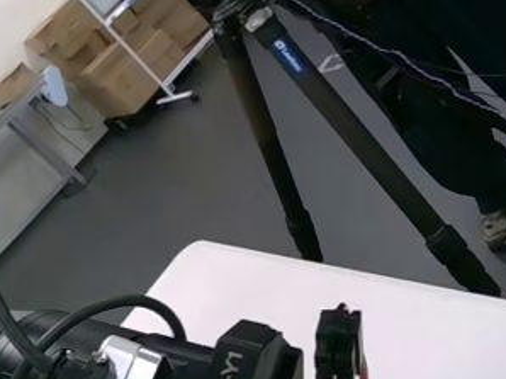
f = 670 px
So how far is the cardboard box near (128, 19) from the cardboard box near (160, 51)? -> Roughly 0.350 m.
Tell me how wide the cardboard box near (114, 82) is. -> The cardboard box near (114, 82): about 0.489 m.
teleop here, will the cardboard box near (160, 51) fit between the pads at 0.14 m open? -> No
